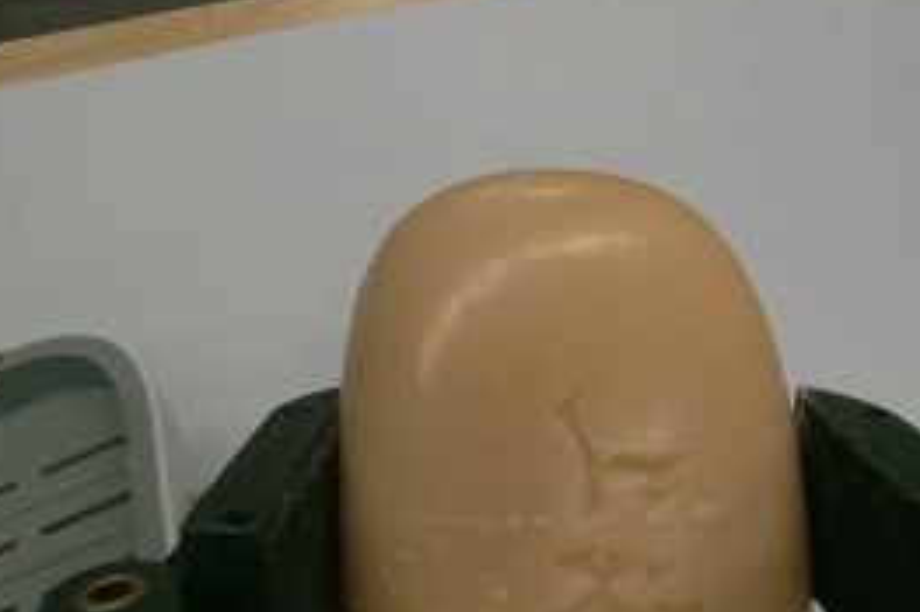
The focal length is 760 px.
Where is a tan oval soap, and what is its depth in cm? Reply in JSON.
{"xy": [578, 596], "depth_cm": 7.8}
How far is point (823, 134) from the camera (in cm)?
34.7
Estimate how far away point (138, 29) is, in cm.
37.9
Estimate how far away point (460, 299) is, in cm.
8.6
